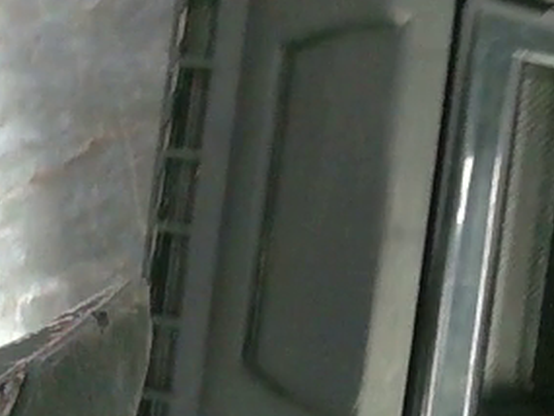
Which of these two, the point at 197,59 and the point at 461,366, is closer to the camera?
the point at 461,366

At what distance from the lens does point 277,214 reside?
0.213 meters

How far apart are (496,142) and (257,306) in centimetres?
8.1

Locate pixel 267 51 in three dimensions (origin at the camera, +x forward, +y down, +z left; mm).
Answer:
(222, -45, 2)

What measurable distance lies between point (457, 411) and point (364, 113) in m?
0.079

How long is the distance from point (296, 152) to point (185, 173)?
0.060 metres

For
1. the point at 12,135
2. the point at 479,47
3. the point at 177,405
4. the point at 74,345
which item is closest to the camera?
the point at 74,345

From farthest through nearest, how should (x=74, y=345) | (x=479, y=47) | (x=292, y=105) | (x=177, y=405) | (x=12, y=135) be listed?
(x=12, y=135), (x=177, y=405), (x=292, y=105), (x=479, y=47), (x=74, y=345)

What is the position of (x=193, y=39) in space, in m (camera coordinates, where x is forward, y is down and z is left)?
(0.258, -0.056, 0.027)

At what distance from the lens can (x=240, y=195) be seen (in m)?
0.227

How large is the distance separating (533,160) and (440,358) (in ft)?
0.190

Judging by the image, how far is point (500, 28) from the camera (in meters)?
0.185

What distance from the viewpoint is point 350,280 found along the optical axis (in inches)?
7.33

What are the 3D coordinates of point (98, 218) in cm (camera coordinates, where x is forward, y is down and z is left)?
(36.1, 0.5, 8.1)

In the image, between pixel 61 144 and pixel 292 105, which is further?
pixel 61 144

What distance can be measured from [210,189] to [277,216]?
37 mm

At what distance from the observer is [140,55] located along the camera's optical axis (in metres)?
0.362

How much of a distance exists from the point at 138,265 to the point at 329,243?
0.633 ft

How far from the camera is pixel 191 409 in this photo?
0.793 ft

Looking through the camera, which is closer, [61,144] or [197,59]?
[197,59]

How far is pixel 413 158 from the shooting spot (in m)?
0.180

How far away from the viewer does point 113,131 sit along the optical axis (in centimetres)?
36.1

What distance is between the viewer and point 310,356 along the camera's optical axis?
196 millimetres
